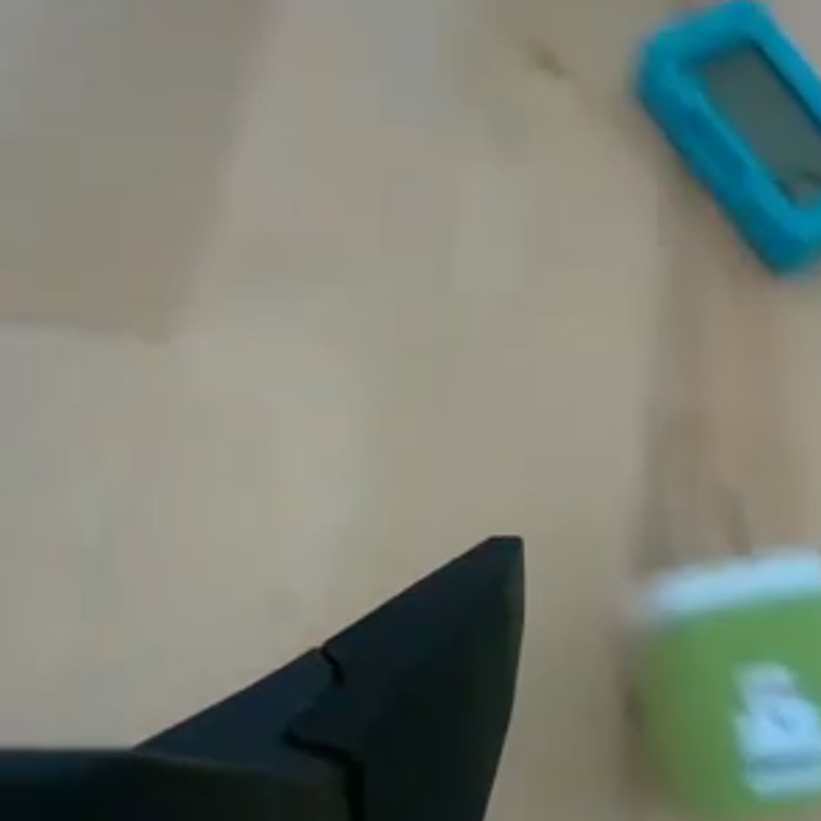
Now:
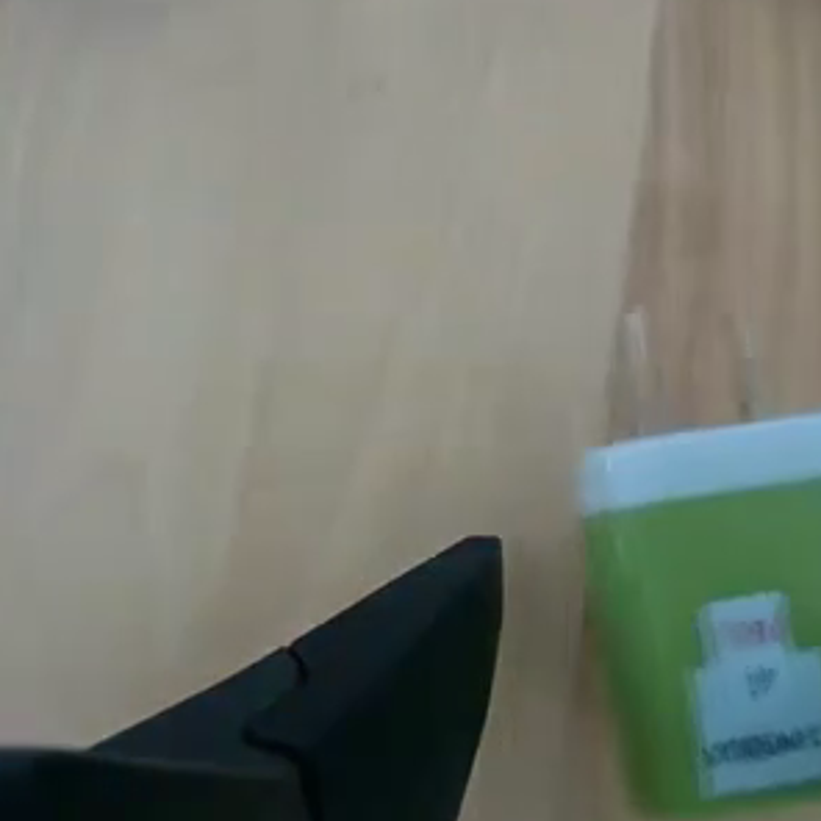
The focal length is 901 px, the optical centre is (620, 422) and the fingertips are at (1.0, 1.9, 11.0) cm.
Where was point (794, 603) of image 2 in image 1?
[799, 675]
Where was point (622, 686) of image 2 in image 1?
[682, 731]
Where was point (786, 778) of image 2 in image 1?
[807, 784]
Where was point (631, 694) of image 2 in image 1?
[690, 735]
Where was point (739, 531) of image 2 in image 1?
[755, 628]
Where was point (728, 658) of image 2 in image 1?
[760, 708]
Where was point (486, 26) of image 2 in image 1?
[537, 292]
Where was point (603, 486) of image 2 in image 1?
[651, 602]
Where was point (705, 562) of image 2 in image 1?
[735, 649]
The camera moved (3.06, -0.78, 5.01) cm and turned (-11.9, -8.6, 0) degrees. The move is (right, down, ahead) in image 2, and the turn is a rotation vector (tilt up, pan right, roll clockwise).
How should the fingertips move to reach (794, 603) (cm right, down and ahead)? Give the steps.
In image 1: (799, 675)
Lens distortion: small
Corrected for the turn = (799, 675) rotated by (11.9, 8.6, 0) degrees = (936, 488)
Parallax in x = 936 - 794 = 142 px
Pixels from centre = 936 - 620 = 316 px
Depth = (focal length * move right - pixels from centre * move ahead) / parallax = (901 * 3.06 - 316 * 5.01) / 142 = (2757.06 - 1583.16) / 142 = 1173.9 / 142 = 8.3 cm
Right of the camera = (x - centre x) * depth / focal length = (794 - 620) * 8.3 / 901 = 1.6 cm
Down from the camera = (y - centre y) * depth / focal length = (603 - 422) * 8.3 / 901 = 1.7 cm
Offset = (right, down, depth) - fingertips = (1.6, 1.7, 8.3) - (1.0, 1.9, 11.0) = (0.6, -0.2, -2.7) cm
Between the fingers? maybe
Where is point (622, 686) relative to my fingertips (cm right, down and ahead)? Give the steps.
In image 1: (682, 731)
Lens distortion: small
Corrected for the turn = (682, 731) rotated by (11.9, 8.6, 0) degrees = (814, 537)
Parallax in x = 814 - 622 = 192 px
Pixels from centre = 814 - 620 = 194 px
Depth = (focal length * move right - pixels from centre * move ahead) / parallax = (901 * 3.06 - 194 * 5.01) / 192 = (2757.06 - 971.94) / 192 = 1785.12 / 192 = 9.3 cm
Right of the camera = (x - centre x) * depth / focal length = (622 - 620) * 9.3 / 901 = 0.0 cm
Down from the camera = (y - centre y) * depth / focal length = (686 - 422) * 9.3 / 901 = 2.7 cm
Offset = (right, down, depth) - fingertips = (0.0, 2.7, 9.3) - (1.0, 1.9, 11.0) = (-1.0, 0.8, -1.7) cm
Between the fingers? yes
